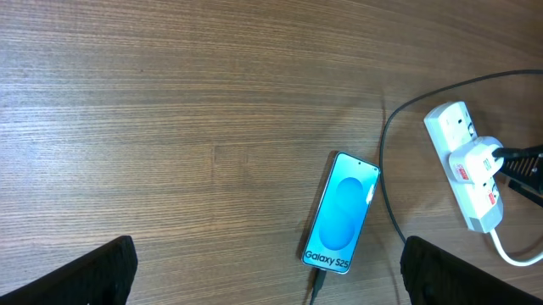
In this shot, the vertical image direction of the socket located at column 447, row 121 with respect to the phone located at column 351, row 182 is up.
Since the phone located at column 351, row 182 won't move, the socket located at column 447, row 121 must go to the left in the image to meet it.
